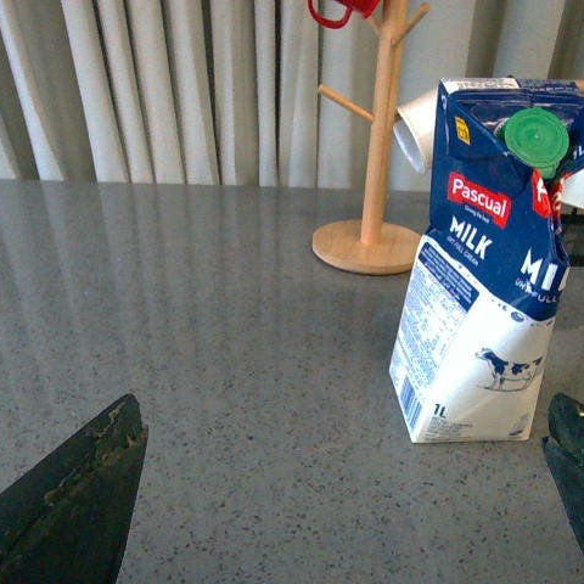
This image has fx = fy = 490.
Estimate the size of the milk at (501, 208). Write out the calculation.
Real size ≈ 20.0 cm
Edges: (462, 440), (524, 81)
Size in the image = √((524 − 462)² + (440 − 81)²) = 364 px
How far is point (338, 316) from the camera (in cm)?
42.2
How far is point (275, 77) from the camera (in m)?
0.668
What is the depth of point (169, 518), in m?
0.245
